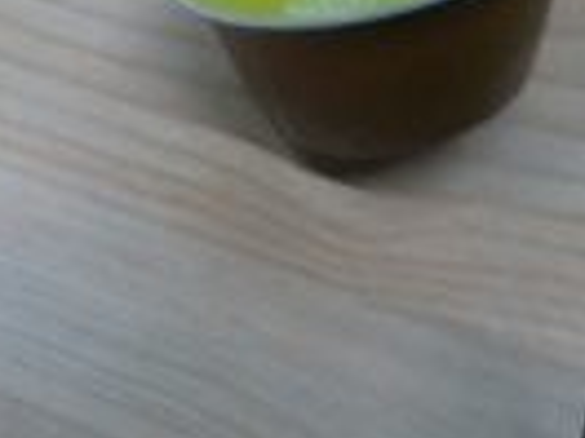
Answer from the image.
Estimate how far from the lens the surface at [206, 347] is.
0.124 m
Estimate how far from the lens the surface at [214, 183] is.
0.140 m
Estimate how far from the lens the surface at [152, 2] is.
0.161 m
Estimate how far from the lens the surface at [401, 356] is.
0.128 m
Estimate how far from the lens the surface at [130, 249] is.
0.131 m
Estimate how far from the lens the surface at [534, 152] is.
0.152 m
